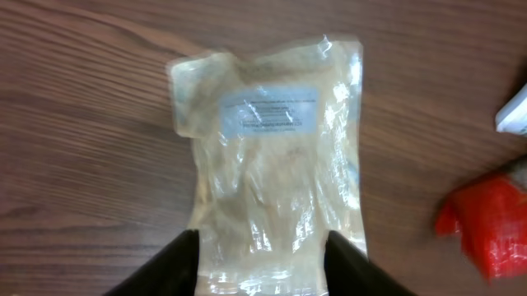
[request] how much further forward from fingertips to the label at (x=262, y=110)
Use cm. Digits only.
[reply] 13.3
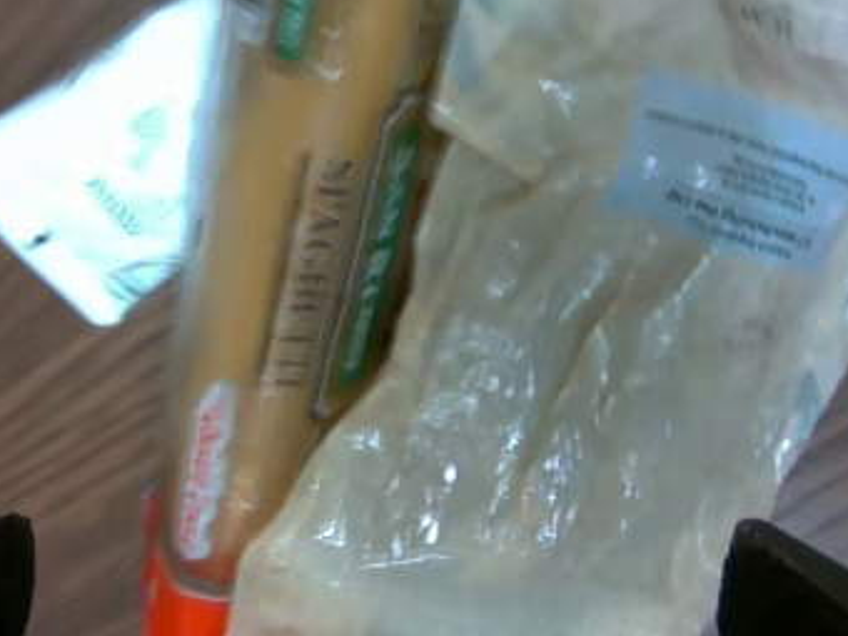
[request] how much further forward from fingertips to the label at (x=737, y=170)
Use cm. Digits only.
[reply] 10.1
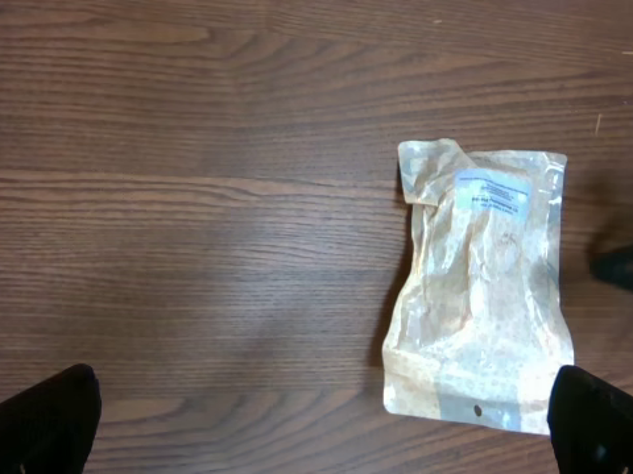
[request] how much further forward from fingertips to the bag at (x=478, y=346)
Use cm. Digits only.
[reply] 17.2
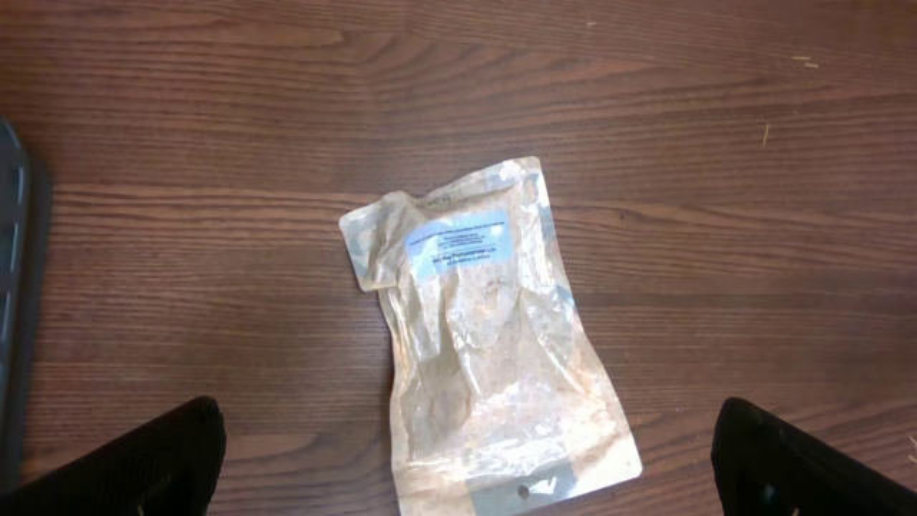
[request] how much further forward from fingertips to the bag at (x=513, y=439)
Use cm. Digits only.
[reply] 14.6
